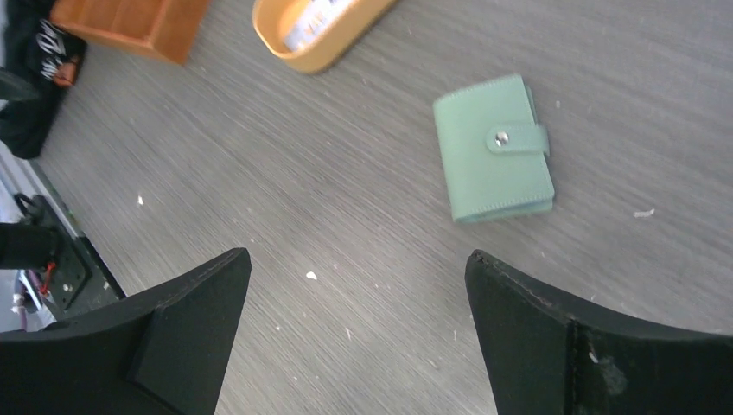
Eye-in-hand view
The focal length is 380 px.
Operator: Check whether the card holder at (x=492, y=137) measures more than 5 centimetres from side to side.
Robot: yep
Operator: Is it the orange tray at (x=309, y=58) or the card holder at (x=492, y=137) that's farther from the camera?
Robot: the orange tray
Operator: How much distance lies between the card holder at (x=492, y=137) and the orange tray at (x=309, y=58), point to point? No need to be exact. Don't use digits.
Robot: twenty centimetres
